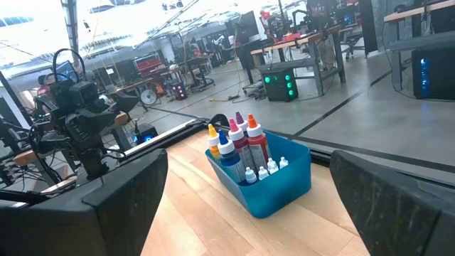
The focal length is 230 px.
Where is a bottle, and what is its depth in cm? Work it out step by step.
Location: (229, 157)
Edges: (219, 137), (240, 180)
Size in pixels = sqrt((240 - 219)^2 + (180 - 137)^2) = 48 px
Actual size ≈ 8.0 cm
Depth = focal length * actual size / size in pixels = 230 * 8.0 / 48 = 38.3 cm
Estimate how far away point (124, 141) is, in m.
1.796
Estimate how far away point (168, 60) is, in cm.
425.0
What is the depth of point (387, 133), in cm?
182.1
